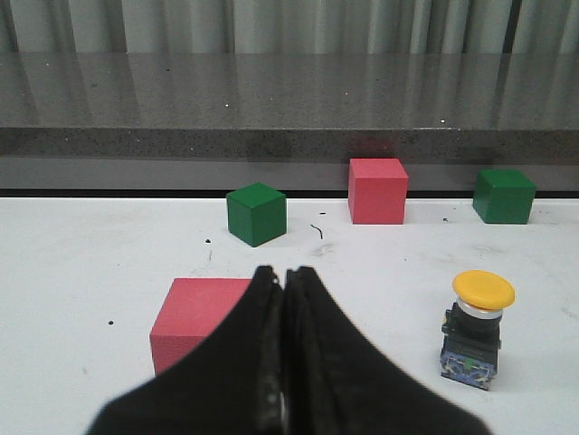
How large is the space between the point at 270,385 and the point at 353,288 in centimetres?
35.4

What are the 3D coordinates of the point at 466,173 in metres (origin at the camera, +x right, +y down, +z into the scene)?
(0.224, -0.030, 0.567)

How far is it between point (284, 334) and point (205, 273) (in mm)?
347

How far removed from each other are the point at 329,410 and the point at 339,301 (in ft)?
1.123

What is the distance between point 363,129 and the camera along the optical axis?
0.545 m

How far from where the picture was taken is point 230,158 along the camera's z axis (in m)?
0.569

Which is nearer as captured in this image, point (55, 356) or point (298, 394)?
point (298, 394)

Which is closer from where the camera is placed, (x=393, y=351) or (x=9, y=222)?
(x=393, y=351)

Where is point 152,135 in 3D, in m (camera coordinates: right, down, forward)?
(-0.172, -0.077, 0.556)

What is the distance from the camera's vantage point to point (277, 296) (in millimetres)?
109

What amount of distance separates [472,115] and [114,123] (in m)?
0.468

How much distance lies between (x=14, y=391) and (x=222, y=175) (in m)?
0.333

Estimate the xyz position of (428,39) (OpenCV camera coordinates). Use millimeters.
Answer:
(351, -400, 1134)

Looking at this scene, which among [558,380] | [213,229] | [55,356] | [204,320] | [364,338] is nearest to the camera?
[364,338]

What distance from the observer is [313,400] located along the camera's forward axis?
0.071 m

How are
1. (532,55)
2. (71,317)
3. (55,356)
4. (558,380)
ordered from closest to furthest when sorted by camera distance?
(558,380) < (55,356) < (71,317) < (532,55)

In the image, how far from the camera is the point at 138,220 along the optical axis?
1.751ft

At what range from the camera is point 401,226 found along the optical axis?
1.699 feet

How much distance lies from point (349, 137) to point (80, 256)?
0.332m

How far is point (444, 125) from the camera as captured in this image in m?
0.552

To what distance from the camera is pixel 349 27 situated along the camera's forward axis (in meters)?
1.138

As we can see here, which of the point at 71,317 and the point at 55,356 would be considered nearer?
the point at 55,356

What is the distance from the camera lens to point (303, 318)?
9.5cm
